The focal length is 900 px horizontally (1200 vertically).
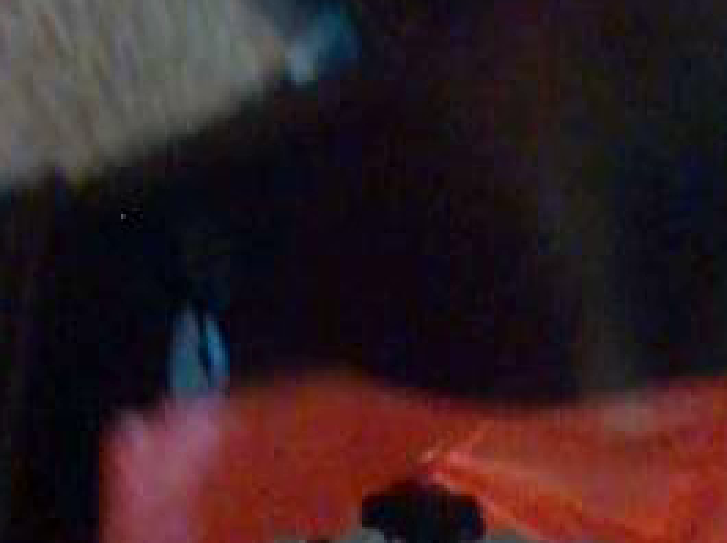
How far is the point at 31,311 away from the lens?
1.918 feet

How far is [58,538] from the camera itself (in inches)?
22.27

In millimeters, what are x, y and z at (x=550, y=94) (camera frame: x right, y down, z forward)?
(95, -68, 451)

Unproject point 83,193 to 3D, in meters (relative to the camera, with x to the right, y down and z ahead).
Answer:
(-0.189, -0.040, 0.603)

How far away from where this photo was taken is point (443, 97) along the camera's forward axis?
477 millimetres

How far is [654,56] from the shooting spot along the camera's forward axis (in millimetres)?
429

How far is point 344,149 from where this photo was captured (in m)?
0.503

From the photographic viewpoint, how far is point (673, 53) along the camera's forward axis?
16.72 inches

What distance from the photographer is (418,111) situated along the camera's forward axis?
0.483 m

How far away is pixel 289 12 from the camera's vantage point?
1055mm

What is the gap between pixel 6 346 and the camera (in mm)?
585
